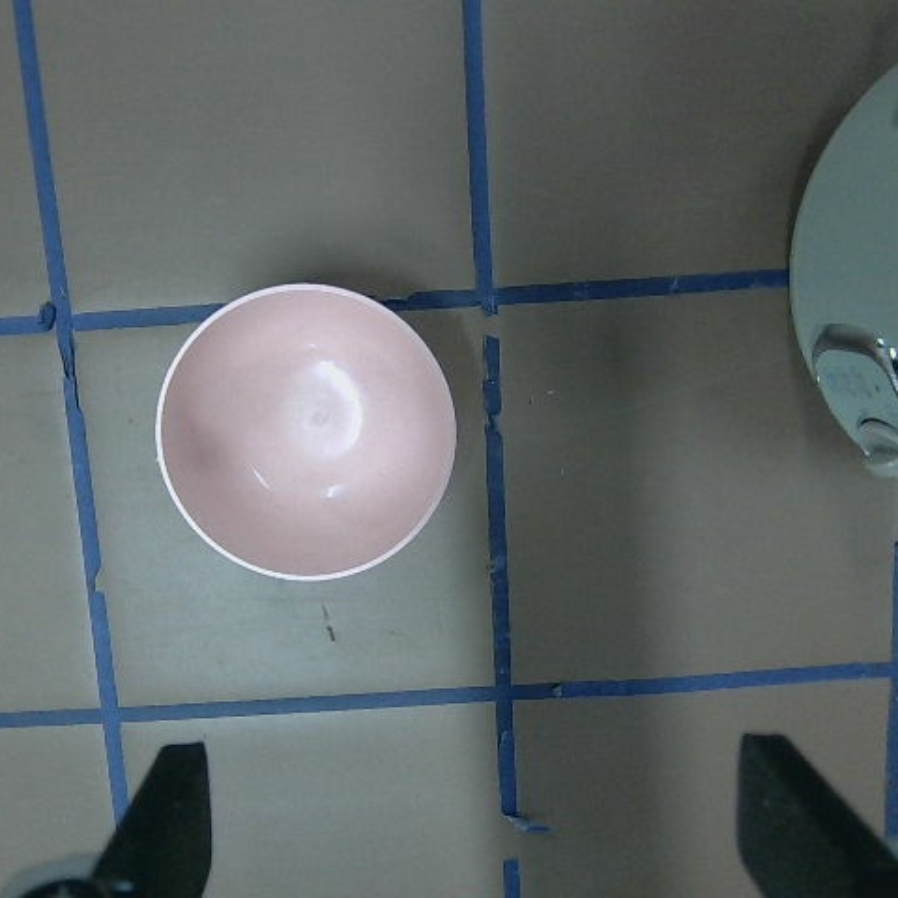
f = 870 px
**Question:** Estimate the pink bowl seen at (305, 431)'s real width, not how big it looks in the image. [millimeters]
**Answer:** 150 millimeters

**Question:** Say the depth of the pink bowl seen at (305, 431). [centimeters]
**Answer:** 48.9 centimeters

